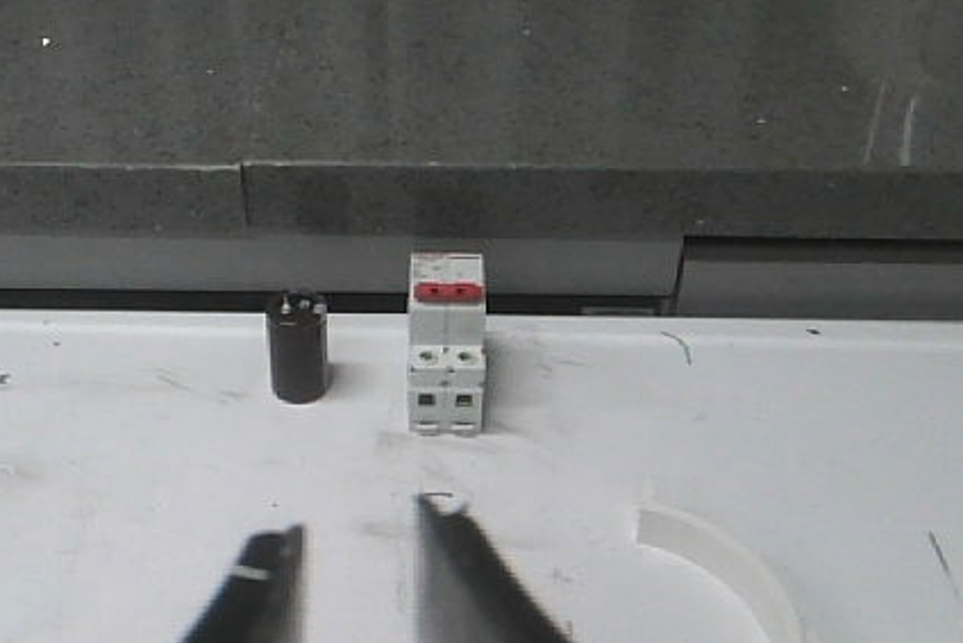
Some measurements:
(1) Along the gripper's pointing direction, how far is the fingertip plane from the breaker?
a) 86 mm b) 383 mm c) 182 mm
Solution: b)
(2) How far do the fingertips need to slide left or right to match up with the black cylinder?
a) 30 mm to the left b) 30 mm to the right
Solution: a)
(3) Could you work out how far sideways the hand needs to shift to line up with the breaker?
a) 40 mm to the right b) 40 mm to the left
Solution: a)
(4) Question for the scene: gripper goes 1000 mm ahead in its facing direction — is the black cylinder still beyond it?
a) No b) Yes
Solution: a)
